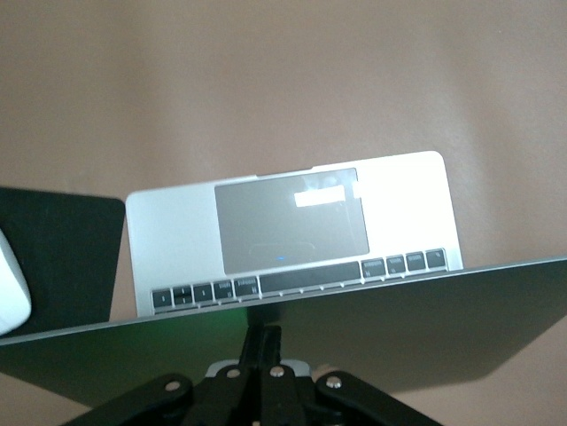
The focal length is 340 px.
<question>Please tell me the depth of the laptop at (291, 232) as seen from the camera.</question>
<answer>32.0 cm</answer>
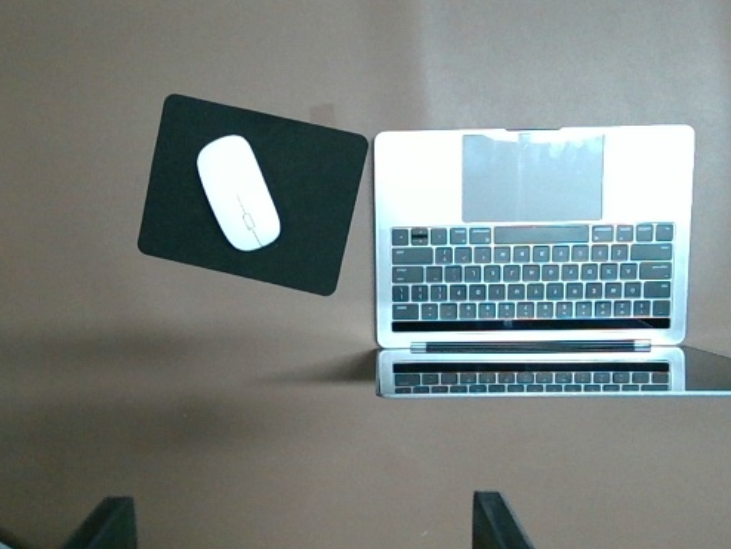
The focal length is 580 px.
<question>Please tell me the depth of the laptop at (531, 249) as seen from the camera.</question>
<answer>56.5 cm</answer>
